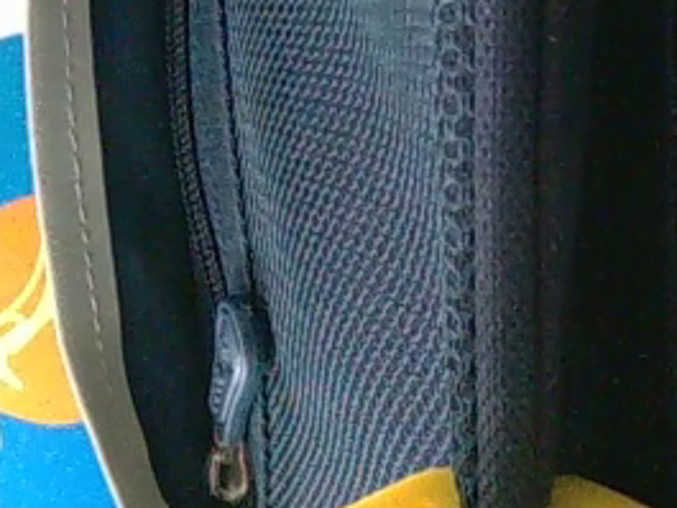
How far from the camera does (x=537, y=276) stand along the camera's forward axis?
7.4 cm

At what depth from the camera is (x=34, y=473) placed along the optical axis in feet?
2.477

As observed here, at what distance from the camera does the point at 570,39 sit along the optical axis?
0.238 feet

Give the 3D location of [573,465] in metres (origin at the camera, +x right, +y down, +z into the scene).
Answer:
(0.021, 0.019, 0.089)

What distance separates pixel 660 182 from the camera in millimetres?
81

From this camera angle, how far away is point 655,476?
0.288ft

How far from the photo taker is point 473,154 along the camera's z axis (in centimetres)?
7.3

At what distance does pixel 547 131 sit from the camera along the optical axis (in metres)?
0.073

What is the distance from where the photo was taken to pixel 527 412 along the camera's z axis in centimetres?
7.6

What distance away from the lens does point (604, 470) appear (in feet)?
0.297
